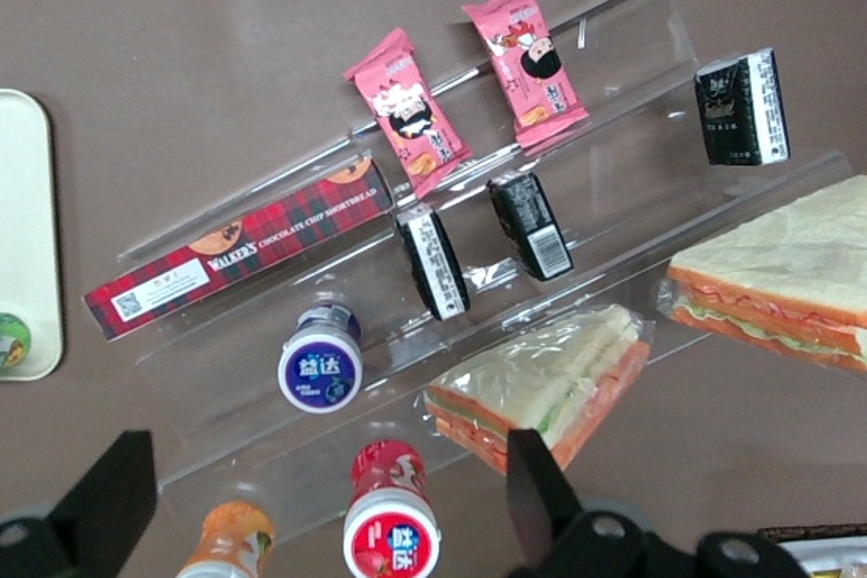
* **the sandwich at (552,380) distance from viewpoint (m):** 0.338
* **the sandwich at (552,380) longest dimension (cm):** 13.8
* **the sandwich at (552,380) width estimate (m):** 0.078
